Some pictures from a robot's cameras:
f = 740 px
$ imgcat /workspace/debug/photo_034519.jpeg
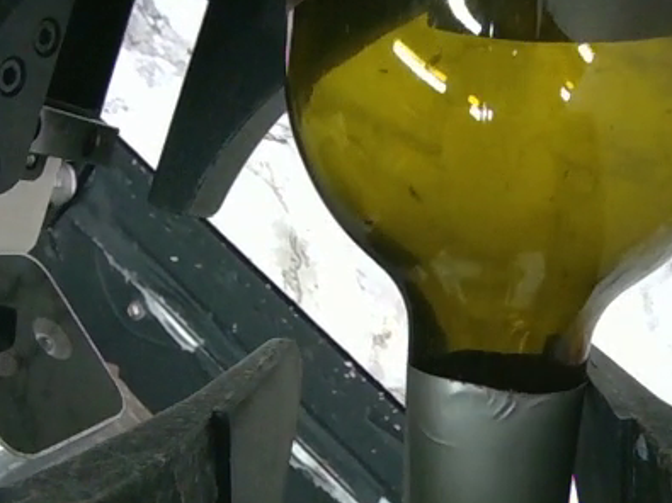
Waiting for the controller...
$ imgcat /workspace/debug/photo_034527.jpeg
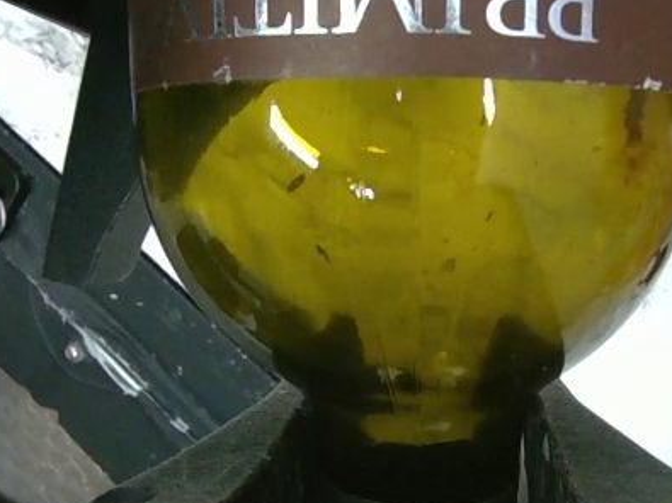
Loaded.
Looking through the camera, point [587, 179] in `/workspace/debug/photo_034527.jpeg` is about 7.2cm away.
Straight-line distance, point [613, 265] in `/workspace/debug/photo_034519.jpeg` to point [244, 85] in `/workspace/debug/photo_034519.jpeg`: 9.7cm.
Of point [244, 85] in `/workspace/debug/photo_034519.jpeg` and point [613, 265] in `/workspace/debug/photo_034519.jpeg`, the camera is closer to point [613, 265] in `/workspace/debug/photo_034519.jpeg`.
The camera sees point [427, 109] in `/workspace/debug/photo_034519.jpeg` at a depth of 9.2cm.
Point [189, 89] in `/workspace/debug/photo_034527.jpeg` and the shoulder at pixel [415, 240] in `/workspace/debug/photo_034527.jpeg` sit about 2.8cm from each other.
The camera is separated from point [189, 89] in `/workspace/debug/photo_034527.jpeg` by 7.9cm.
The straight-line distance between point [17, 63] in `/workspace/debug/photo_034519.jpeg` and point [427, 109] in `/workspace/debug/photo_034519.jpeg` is 7.0cm.
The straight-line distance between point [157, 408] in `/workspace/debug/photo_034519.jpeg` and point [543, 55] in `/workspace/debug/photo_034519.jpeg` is 45.2cm.
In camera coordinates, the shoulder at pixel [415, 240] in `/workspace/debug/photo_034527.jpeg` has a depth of 7.3cm.
